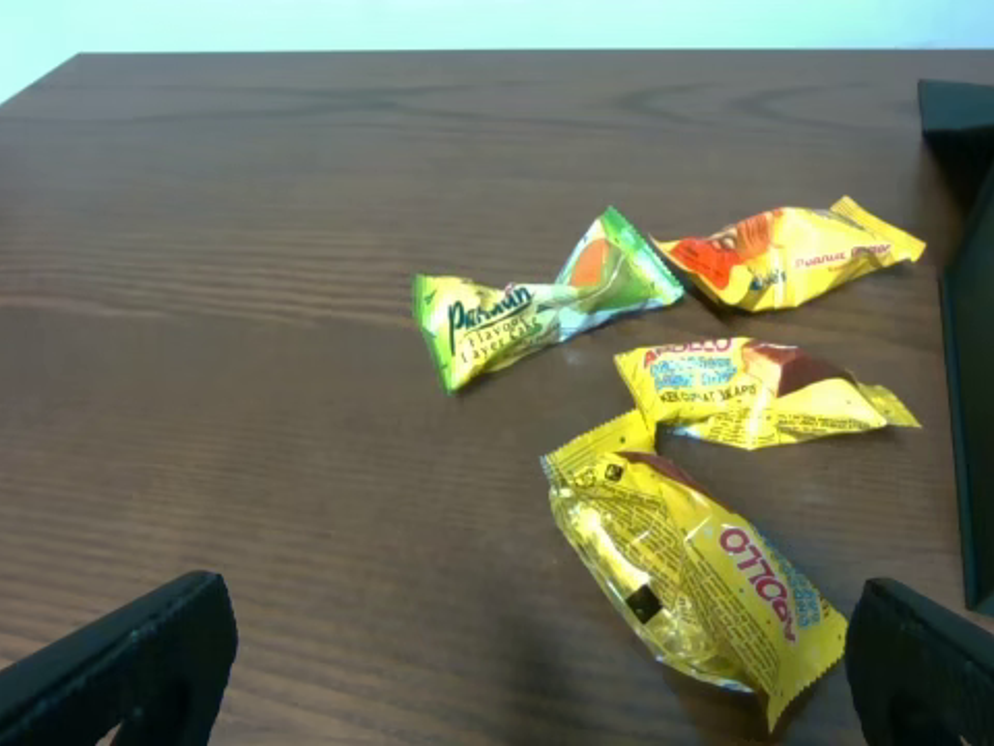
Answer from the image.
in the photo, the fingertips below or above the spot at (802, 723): Above
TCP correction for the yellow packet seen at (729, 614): Right by 2 inches; down by 3 inches
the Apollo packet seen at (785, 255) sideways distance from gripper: Right by 5 inches
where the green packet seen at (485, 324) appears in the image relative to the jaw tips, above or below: Above
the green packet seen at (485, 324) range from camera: 12 inches
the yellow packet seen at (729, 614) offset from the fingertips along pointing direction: 3 inches
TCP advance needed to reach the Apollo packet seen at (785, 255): 9 inches
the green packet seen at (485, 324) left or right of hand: Left
